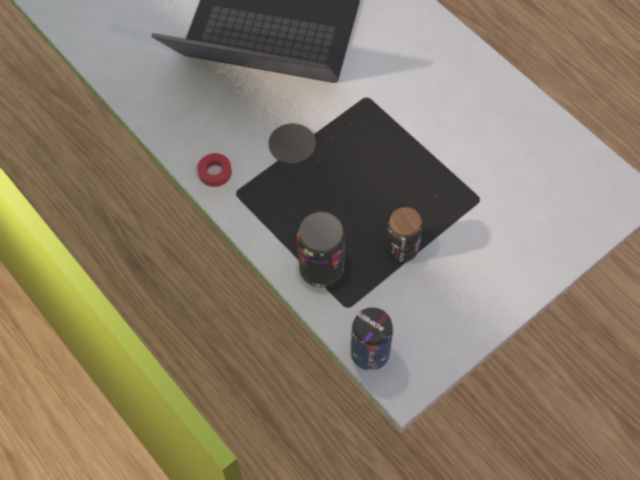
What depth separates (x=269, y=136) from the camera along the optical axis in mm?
1931

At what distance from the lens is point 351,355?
5.567 ft

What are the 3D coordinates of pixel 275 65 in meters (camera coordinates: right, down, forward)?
(-0.086, -0.336, 1.889)

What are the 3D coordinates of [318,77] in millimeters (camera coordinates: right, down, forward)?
(-3, -323, 1954)

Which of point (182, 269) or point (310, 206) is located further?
point (182, 269)

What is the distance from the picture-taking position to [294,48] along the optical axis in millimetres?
2017

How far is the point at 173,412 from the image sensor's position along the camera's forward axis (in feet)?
3.678

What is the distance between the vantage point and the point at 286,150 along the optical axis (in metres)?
1.911

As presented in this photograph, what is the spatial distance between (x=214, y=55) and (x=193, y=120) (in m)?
0.135

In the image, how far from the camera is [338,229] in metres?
1.668

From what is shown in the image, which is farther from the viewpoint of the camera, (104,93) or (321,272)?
(104,93)

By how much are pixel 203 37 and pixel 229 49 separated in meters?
0.254

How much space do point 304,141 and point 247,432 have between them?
805 mm

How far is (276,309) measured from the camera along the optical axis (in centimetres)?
251.4

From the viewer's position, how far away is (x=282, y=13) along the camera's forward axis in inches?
81.18

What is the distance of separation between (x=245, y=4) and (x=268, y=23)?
2.86 inches

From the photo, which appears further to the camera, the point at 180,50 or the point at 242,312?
the point at 242,312

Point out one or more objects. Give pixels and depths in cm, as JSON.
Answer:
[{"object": "coaster", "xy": [292, 143], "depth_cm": 191.8}]
